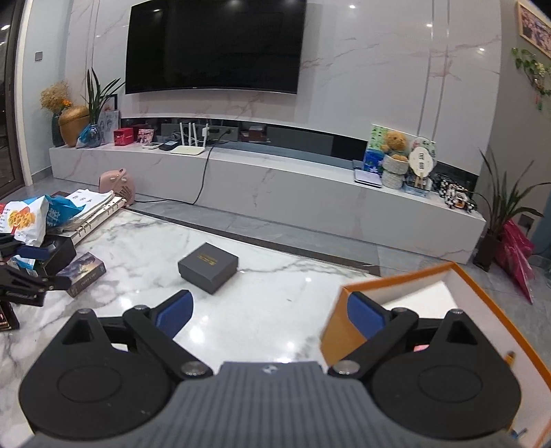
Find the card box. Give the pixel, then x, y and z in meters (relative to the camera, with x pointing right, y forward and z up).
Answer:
(86, 274), at (-0.311, 0.350, -0.070)

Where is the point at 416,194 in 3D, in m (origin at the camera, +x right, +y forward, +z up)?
(0.765, 1.198, 0.198)

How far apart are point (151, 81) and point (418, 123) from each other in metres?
1.640

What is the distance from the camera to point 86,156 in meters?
1.565

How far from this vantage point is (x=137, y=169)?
1.485 metres

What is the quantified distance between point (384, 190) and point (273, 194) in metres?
0.572

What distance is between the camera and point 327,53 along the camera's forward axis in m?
1.120

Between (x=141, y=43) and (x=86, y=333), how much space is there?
1871mm

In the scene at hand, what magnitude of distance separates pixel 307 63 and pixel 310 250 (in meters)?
1.000

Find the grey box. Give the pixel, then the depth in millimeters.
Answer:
(208,267), 395 millimeters

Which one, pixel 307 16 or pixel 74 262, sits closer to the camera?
pixel 74 262

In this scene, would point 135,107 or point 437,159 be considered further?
point 135,107

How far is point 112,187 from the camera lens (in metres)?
1.297

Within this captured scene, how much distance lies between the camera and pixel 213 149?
4.882ft

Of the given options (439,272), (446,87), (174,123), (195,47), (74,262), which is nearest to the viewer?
(439,272)

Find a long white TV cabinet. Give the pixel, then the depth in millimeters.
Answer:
[276,186], 1316 millimeters

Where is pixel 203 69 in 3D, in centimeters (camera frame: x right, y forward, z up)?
(-38.9, 122.9, 93.2)

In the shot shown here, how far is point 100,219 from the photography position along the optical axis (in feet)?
1.667

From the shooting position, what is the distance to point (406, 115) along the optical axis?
3.843 ft

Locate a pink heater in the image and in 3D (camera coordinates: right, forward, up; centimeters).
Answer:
[117, 183], at (-90.0, 130.6, 29.0)

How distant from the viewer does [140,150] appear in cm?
146.3
